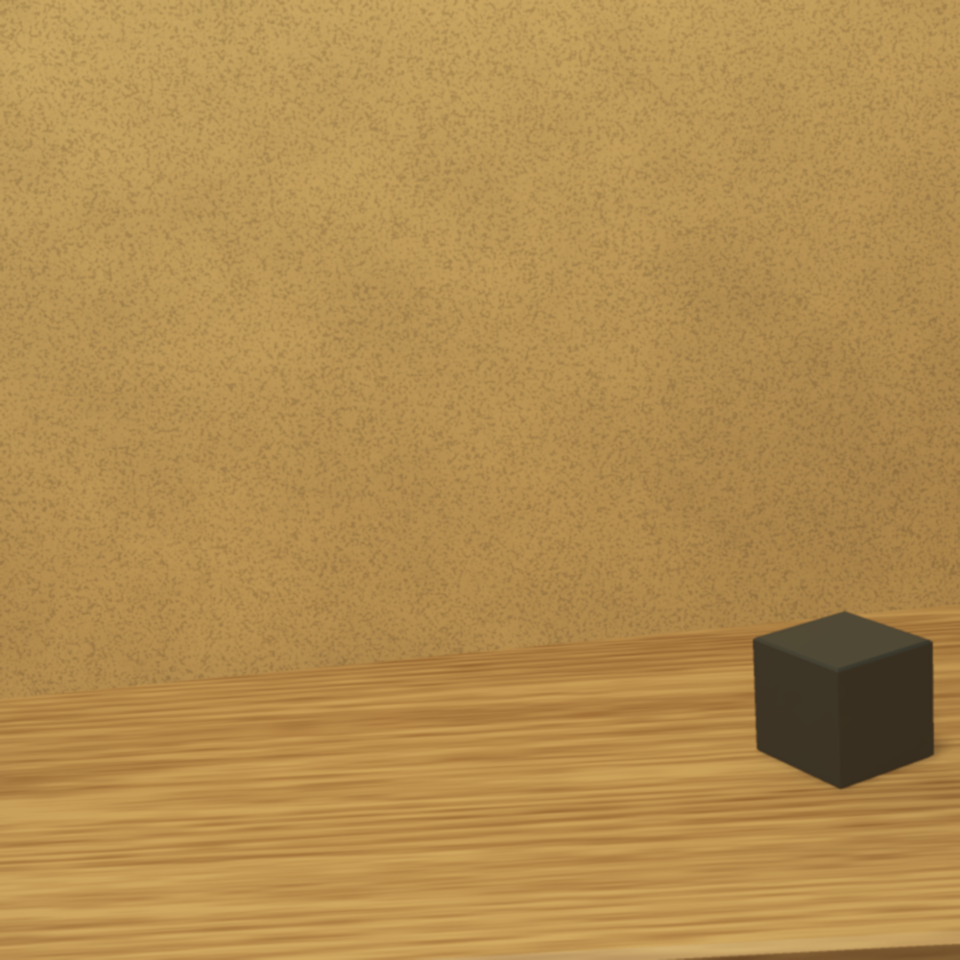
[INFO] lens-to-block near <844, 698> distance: 41.9 cm
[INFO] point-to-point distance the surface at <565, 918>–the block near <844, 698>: 9.8 cm
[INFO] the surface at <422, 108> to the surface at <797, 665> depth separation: 7.5 cm
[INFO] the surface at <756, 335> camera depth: 53.0 cm
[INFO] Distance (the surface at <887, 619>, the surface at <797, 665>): 12.9 cm
